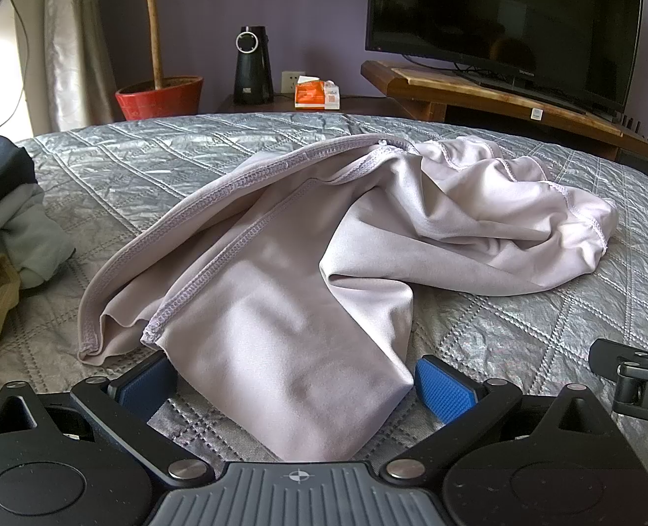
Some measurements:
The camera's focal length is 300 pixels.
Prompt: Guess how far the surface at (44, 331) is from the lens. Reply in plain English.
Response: Roughly 133 mm from the viewpoint.

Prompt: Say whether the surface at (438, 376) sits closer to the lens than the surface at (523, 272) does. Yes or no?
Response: yes

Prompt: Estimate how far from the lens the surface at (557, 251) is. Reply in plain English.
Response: The surface at (557, 251) sits about 201 mm away.

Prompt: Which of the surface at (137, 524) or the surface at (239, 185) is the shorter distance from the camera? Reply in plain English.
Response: The surface at (137, 524), by the look of it.

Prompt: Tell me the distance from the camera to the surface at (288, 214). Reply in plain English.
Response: That's 138 mm.

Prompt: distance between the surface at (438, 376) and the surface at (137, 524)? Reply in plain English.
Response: They're about 102 mm apart.

